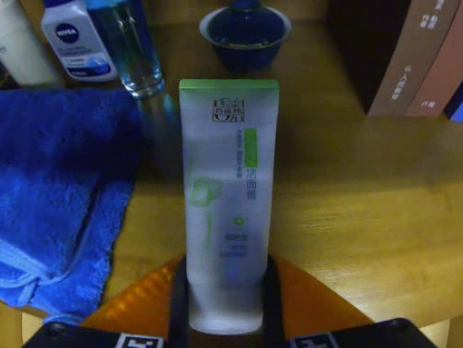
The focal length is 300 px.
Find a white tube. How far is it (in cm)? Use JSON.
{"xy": [228, 106], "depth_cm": 11.2}
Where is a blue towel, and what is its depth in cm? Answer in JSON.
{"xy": [26, 154], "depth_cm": 14.3}
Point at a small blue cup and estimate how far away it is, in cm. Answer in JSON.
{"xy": [244, 29], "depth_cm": 21.3}
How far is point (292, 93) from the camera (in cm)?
23.7
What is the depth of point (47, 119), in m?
0.158
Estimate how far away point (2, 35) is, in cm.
17.7
